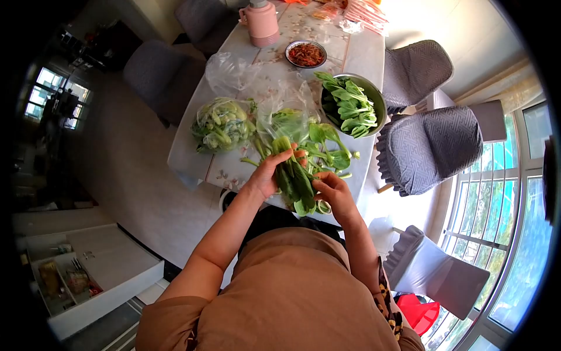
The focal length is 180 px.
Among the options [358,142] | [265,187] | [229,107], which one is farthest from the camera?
[358,142]

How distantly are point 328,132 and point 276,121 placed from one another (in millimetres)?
206

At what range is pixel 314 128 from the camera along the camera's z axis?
2.000 ft

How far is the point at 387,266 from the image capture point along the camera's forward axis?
3.559 ft

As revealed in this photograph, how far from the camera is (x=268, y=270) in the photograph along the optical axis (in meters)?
0.273

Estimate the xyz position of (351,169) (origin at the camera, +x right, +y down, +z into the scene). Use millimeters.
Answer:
(251, -38, 622)

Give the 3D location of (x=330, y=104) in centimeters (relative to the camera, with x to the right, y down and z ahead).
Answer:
(16.2, -25.3, 55.4)

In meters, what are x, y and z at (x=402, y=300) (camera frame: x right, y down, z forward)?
(0.836, 0.845, 0.832)

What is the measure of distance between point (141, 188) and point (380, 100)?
6.019 ft

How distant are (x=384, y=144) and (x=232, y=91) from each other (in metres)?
0.953

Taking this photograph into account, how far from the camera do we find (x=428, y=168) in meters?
0.877

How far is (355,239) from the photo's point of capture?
1.179ft

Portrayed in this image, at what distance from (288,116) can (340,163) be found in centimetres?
25.0

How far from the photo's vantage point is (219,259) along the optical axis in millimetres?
343

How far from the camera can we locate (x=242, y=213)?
1.281 ft

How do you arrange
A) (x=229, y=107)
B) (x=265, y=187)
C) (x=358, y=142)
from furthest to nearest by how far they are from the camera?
(x=358, y=142), (x=229, y=107), (x=265, y=187)

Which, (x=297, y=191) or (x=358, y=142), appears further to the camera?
(x=358, y=142)

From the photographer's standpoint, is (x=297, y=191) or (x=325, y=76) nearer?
(x=297, y=191)

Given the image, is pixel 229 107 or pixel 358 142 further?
pixel 358 142

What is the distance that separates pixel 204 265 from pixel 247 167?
0.399 meters

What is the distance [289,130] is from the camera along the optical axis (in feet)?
1.834

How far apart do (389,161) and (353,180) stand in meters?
0.533

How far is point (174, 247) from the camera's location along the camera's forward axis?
134.4 centimetres
